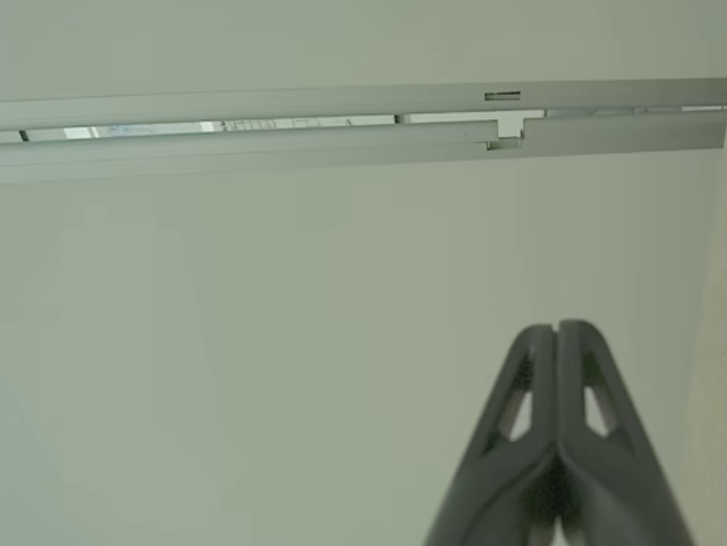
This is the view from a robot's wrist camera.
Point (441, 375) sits 35 in from the camera.
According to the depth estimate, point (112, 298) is 35 in from the camera.
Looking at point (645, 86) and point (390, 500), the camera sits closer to point (645, 86).
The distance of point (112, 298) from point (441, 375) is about 15 in.
